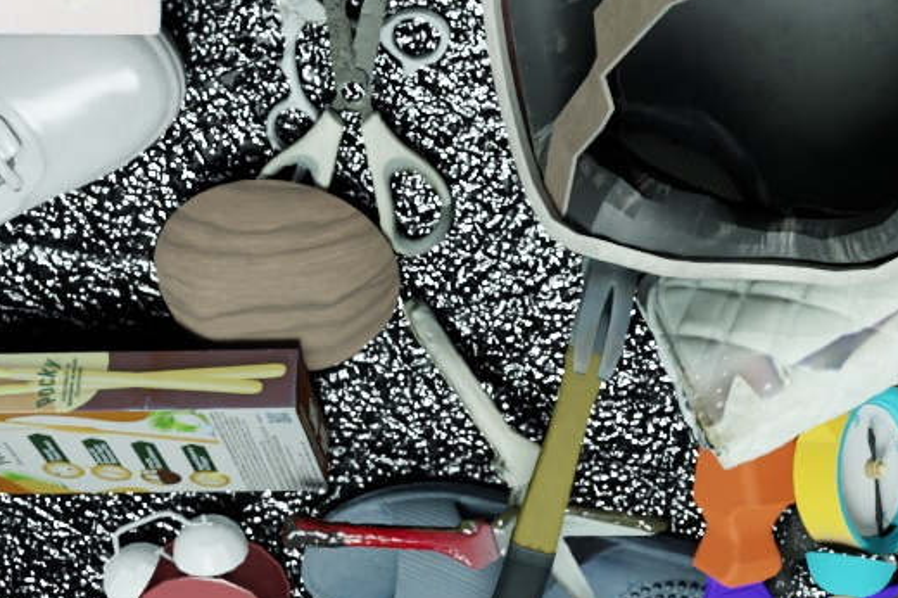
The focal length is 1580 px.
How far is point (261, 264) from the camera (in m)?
0.748
